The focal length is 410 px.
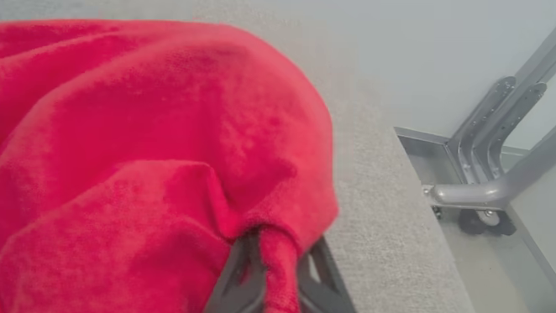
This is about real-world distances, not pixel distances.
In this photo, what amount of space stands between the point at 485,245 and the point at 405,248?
60.9cm

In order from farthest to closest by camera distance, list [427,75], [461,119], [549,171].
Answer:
1. [461,119]
2. [427,75]
3. [549,171]

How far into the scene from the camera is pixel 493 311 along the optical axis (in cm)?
64.1

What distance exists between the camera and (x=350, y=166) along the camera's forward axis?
0.833 ft

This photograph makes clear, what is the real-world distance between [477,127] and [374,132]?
0.631m

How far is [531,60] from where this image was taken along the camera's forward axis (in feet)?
2.444

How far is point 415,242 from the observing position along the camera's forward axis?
9.00 inches

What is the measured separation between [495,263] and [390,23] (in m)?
0.452

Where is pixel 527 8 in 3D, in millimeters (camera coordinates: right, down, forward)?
(396, -235, 679)

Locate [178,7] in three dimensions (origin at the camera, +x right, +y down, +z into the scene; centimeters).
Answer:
(-7.5, -11.1, 31.9)

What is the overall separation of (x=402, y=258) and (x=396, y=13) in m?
0.538

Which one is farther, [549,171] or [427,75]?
[427,75]

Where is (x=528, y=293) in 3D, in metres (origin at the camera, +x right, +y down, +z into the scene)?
(0.431, 0.235, 0.693)

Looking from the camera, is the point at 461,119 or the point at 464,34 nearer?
the point at 464,34

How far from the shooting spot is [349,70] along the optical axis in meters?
0.351

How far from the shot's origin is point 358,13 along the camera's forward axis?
2.166 feet

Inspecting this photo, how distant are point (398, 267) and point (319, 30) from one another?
0.816 ft

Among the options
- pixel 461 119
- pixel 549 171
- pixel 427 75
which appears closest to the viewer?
pixel 549 171

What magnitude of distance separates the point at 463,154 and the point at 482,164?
0.048 metres

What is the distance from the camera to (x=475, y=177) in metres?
0.810

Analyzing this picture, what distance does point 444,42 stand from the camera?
70.9 centimetres

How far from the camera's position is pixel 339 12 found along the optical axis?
2.146 feet

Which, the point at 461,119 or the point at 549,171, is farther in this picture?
the point at 461,119
